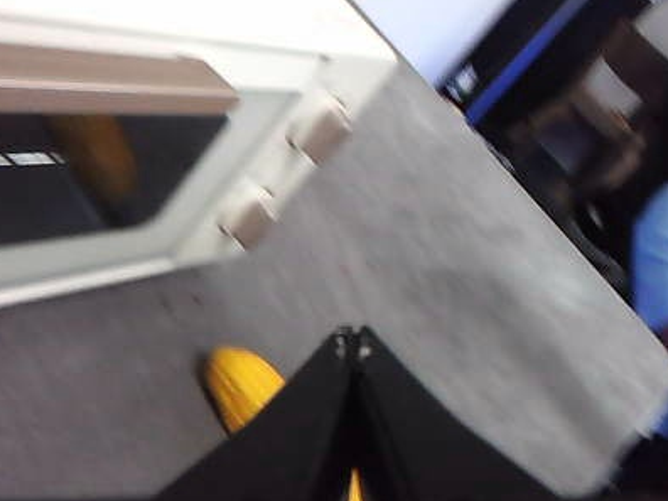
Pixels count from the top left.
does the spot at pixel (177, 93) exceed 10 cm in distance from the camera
yep
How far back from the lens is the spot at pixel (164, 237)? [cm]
42.6 cm
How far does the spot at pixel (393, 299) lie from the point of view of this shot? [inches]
25.2 in
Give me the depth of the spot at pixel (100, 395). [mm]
409 mm
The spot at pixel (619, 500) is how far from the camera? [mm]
58 mm
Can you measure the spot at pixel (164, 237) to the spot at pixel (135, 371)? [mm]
77 mm
